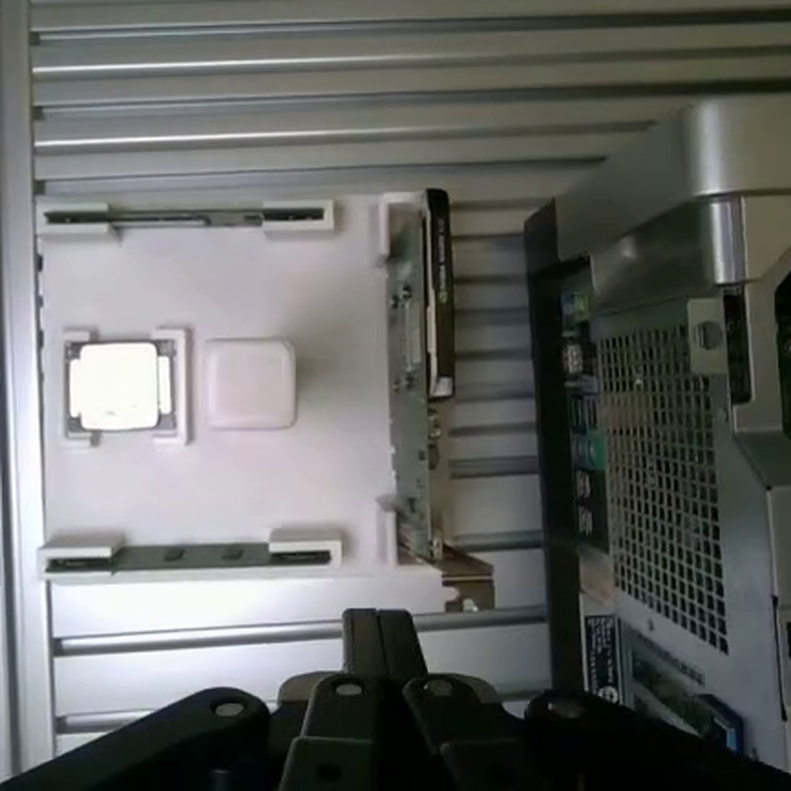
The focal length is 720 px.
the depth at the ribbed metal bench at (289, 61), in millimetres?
387 millimetres
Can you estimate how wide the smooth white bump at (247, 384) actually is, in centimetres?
2.9 centimetres
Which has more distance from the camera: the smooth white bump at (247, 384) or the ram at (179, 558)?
the ram
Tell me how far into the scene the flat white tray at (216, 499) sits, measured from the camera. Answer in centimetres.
36.6 centimetres
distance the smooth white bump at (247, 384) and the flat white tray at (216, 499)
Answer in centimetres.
15.6 centimetres
